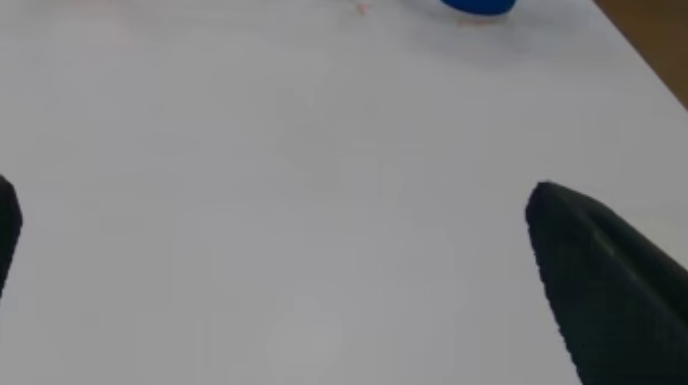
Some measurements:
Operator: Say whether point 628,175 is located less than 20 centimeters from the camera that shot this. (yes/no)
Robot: No
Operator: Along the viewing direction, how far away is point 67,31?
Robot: 43.3 centimeters
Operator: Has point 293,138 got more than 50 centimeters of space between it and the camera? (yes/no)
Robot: No
